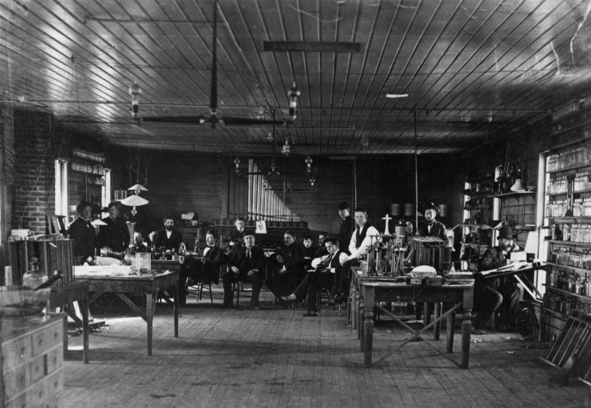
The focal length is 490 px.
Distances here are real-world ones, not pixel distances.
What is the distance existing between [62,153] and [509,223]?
283 inches

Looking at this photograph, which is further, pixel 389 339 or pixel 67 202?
pixel 67 202

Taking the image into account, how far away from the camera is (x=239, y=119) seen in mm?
3457

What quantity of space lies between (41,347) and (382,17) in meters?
3.44

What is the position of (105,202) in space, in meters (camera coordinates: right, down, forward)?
(-4.16, -0.04, 10.65)

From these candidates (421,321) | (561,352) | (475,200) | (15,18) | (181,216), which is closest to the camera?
(15,18)

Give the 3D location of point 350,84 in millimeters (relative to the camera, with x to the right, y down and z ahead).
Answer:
(614, -1334, 5453)

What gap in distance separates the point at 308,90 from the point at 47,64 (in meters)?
2.76

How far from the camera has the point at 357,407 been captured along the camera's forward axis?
3.90 metres

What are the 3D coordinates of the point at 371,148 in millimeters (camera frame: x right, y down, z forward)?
(1843, -1361, 11852)

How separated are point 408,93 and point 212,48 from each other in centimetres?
267

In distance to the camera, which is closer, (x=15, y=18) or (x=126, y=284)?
(x=15, y=18)

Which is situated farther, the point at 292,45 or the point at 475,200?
the point at 475,200

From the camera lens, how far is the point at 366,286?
495 centimetres

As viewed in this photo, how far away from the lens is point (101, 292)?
17.1ft

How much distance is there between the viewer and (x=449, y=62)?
4.80 meters

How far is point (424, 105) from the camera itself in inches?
264

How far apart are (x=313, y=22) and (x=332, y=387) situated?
310cm

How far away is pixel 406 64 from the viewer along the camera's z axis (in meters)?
4.86

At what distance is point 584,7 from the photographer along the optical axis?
3742 millimetres

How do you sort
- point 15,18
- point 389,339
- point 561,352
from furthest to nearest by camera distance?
point 389,339 > point 561,352 > point 15,18

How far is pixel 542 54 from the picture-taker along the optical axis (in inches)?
183

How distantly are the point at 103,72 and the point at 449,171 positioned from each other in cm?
1020
